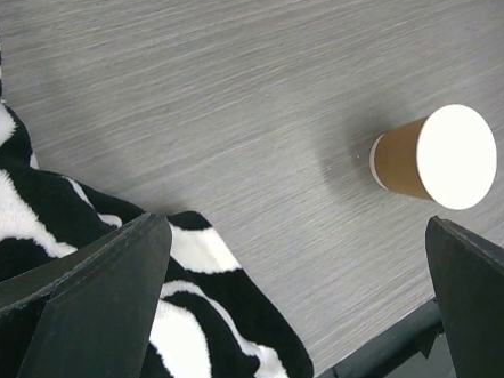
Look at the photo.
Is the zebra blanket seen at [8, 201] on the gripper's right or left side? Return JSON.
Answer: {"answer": "left"}
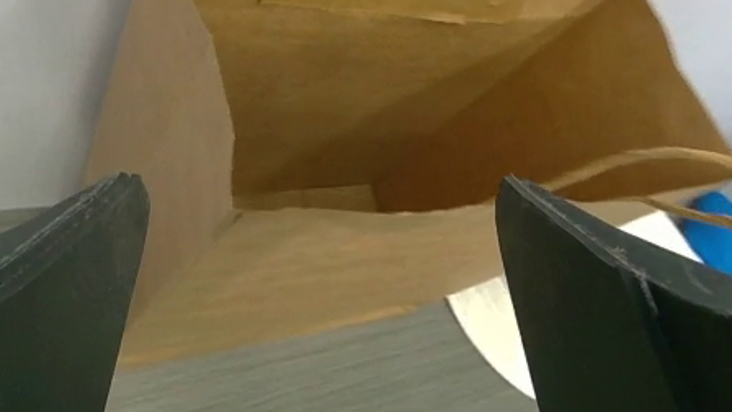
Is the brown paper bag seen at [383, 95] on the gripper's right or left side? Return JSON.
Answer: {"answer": "right"}
